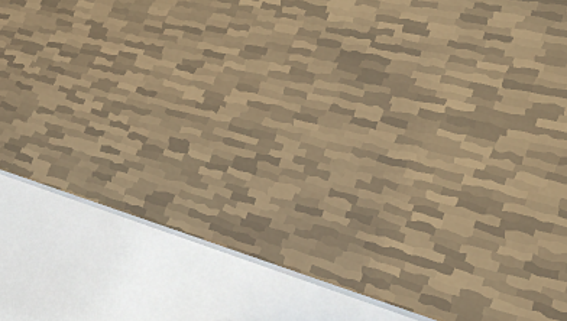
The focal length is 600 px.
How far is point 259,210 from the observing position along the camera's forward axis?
857 millimetres

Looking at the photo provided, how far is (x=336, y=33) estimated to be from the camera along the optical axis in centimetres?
93.5

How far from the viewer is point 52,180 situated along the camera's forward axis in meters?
0.924

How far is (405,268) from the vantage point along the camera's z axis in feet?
2.636

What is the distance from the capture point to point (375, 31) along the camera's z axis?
3.041 feet

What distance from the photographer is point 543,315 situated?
0.764 metres

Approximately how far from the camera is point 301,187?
86.0 cm

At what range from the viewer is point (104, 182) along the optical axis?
0.908 m

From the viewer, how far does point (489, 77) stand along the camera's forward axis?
877 millimetres
